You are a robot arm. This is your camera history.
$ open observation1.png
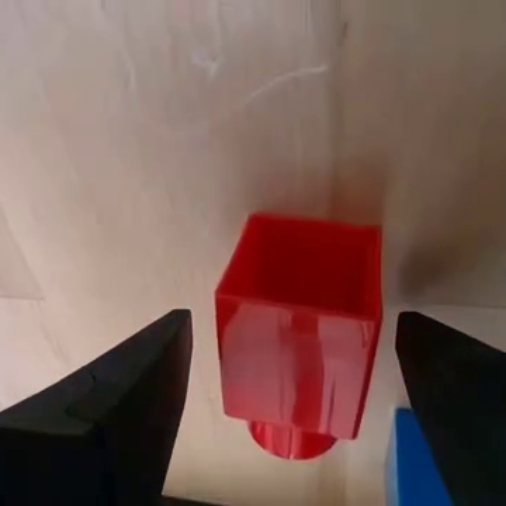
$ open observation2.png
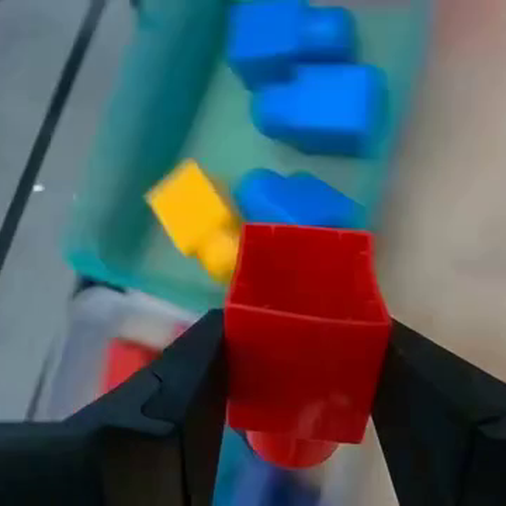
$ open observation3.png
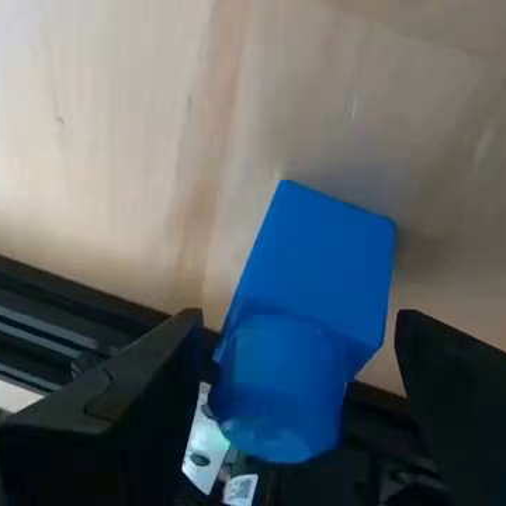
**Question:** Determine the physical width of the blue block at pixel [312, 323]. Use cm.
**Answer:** 3.0 cm

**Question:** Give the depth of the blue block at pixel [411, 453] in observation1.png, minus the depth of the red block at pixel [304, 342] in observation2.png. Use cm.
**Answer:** 3.9 cm

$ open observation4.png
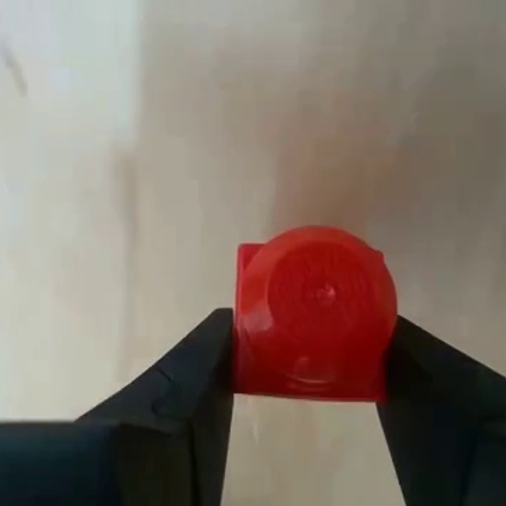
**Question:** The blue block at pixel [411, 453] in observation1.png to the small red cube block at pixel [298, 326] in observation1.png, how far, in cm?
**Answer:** 6.9 cm

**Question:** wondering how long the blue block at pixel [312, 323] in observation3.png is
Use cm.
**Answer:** 6.0 cm

